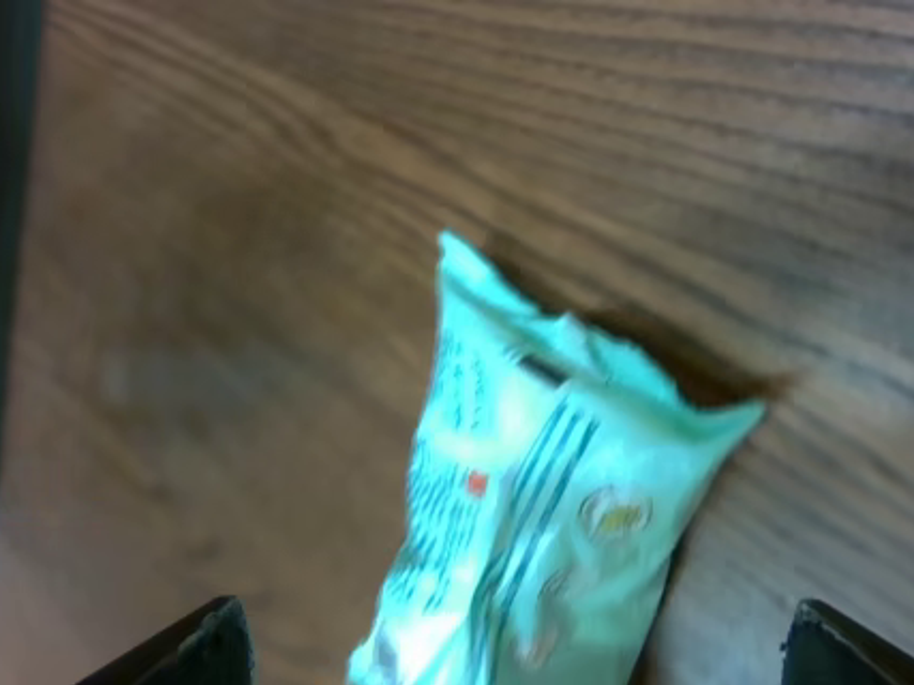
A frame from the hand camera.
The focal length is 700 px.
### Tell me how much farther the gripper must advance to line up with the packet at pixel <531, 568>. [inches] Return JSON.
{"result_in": 1.7}

